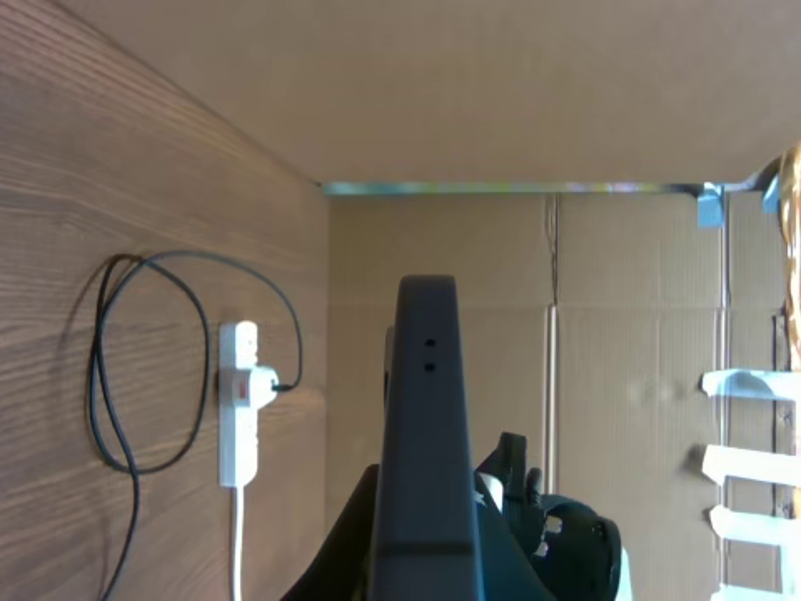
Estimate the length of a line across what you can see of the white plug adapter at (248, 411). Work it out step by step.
Real size ~ 21.0 cm
Opposite edges: (248, 321), (248, 483)
Size in the image = 483 - 321 = 162 px
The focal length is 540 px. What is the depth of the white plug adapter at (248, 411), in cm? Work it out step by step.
Depth = focal length * real size / size in the image = 540 * 21.0 / 162 = 70.0 cm
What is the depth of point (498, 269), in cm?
102.9
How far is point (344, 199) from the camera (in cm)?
107.8
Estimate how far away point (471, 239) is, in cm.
103.8
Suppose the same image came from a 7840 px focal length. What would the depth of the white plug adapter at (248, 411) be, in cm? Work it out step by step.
Depth = focal length * real size / size in the image = 7840 * 21.0 / 162 = 1016.3 cm
